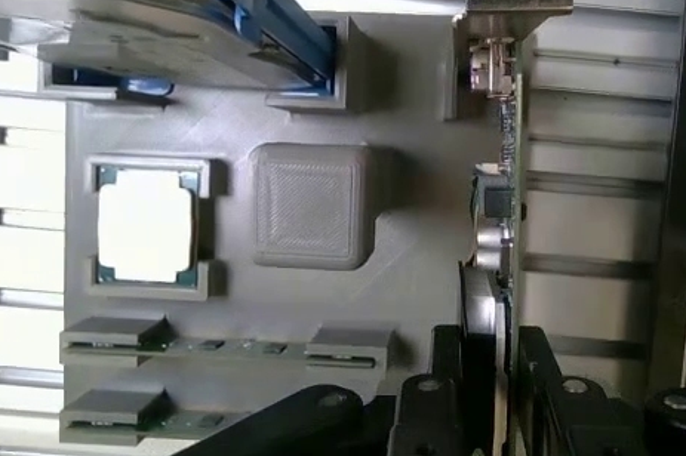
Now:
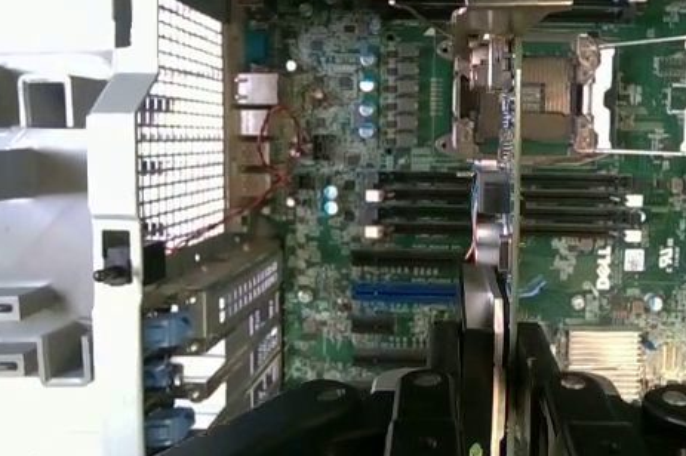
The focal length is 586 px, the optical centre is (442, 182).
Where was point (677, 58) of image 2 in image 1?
out of view
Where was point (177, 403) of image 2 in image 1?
out of view
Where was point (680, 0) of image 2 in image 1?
out of view
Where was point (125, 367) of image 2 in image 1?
out of view
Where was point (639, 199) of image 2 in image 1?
out of view
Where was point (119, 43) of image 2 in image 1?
out of view
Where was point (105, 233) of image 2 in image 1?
out of view
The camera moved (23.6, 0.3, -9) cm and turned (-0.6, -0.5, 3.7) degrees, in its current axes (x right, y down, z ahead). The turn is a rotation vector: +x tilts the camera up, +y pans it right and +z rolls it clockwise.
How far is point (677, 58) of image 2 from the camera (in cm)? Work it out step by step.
Match in image 1: out of view, so can't triangulate
Depth ≈ 33.5 cm
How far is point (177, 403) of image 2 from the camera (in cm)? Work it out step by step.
Match in image 1: out of view, so can't triangulate
Depth ≈ 24.3 cm
